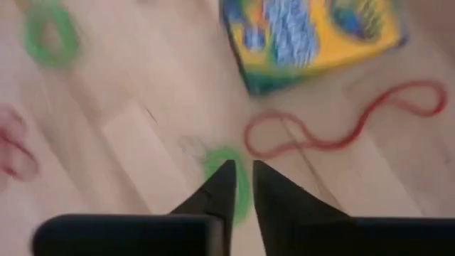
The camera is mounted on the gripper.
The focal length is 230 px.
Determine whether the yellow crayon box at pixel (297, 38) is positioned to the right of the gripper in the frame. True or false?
True
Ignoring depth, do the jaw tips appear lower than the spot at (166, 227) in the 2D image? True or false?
False
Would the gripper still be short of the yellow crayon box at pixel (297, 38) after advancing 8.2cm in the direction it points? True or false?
False
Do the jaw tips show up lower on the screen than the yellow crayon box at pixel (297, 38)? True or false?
True
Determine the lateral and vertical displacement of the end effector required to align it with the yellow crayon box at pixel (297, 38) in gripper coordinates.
3.6cm to the right / 5.9cm up
